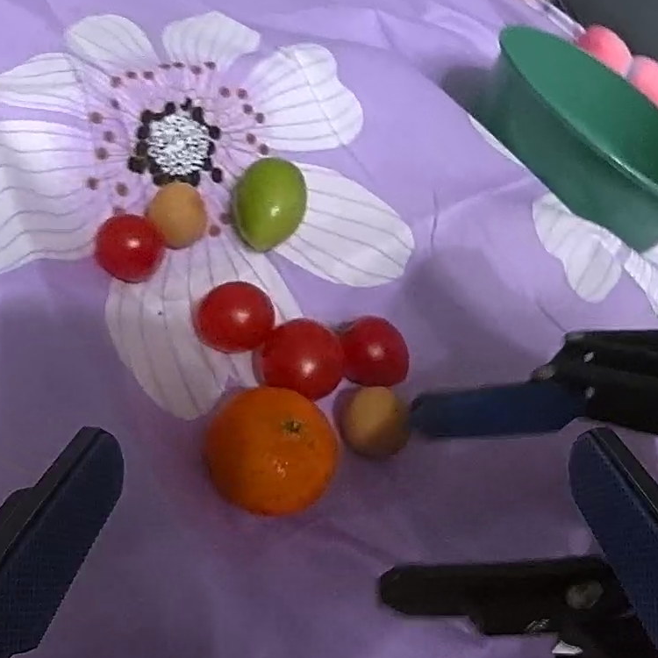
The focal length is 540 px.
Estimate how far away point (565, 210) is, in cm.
30.7
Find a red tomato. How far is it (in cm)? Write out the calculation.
Pixel: (238, 311)
Edges: (195, 317), (275, 317)
Size in pixels = 275 - 195 = 80 px
Real size ~ 3.0 cm
Depth = focal length * real size / size in pixels = 540 * 3.0 / 80 = 20.2 cm
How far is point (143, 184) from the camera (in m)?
0.23
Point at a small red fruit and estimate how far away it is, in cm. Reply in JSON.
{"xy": [131, 248], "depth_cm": 19.3}
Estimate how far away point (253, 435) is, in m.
0.15
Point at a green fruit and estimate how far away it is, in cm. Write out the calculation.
Pixel: (272, 193)
Edges: (233, 196), (305, 214)
Size in pixels = sqrt((305 - 233)**2 + (214 - 196)**2) = 74 px
Real size ~ 3.3 cm
Depth = focal length * real size / size in pixels = 540 * 3.3 / 74 = 24.1 cm
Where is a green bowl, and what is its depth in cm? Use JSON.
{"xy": [618, 189], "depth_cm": 29.4}
